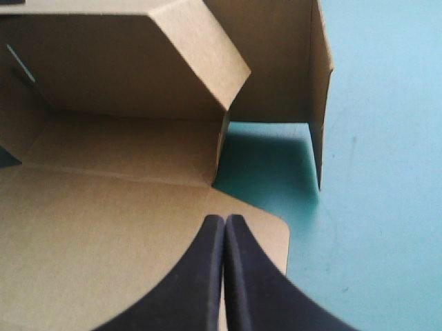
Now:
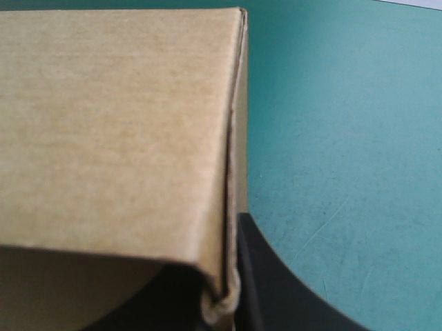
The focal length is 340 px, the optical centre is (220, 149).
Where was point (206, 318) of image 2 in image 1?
on the gripper
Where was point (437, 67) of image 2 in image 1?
[329, 31]
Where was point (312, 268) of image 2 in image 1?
[268, 131]
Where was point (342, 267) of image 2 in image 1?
[283, 128]
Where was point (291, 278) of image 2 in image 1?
on the gripper
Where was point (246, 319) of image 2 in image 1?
on the gripper
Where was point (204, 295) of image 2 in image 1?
on the gripper
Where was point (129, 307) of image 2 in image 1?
on the gripper
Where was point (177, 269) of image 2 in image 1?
on the gripper
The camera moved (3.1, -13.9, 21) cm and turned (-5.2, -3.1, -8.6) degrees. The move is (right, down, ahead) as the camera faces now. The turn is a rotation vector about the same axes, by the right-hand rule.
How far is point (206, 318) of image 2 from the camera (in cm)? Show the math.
Match in image 1: it moves with the camera, so can't triangulate
Depth by eye: about 6.3 cm
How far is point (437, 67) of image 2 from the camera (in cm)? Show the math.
Match in image 1: (329, 31)
Lens distortion: small
Corrected for the turn = (329, 31) rotated by (5.2, 3.1, 8.6) degrees = (374, 13)
Shift in x = 374 - 437 = -63 px
Pixels from centre = 374 - 220 = 154 px
Depth = (focal length * move right - pixels from centre * move ahead) / shift = (340 * 3.1 - 154 * 21) / (-63) = (1054 - 3234) / (-63) = -2180 / (-63) = 34.6 cm
